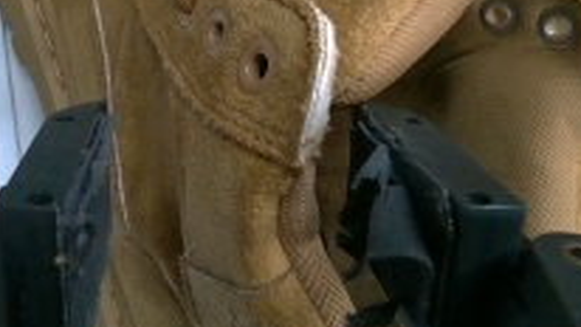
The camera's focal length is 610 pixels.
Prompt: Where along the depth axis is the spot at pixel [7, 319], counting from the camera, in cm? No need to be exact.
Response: 6 centimeters

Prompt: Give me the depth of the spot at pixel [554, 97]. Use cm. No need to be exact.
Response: 15 centimeters

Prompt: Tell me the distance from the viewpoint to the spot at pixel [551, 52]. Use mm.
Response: 154 millimeters

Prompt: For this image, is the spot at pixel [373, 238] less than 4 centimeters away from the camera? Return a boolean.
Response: false

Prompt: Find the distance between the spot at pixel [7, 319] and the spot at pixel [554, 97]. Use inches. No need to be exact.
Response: 5 inches

